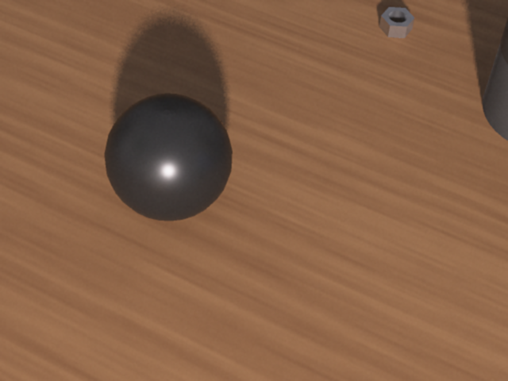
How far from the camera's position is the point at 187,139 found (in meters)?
0.387

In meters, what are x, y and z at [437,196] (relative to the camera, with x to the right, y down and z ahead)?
(0.088, 0.003, 0.441)

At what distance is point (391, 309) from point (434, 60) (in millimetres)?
164

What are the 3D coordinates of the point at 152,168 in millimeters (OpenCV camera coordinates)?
(-42, -9, 385)

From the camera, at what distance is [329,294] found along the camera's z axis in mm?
403

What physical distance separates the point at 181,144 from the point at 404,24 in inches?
7.15

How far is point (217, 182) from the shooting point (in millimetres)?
399

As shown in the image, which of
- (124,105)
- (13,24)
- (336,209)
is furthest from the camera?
(13,24)

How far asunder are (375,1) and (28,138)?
21.4 centimetres

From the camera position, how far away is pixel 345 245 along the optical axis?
42.0cm

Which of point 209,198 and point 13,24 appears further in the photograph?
point 13,24

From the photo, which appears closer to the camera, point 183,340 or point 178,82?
point 183,340

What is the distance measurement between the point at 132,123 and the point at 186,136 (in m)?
0.024

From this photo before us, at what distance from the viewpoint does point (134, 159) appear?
387 mm

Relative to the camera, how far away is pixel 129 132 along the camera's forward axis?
390 millimetres

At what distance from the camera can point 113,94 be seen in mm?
477

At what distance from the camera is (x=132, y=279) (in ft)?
1.326
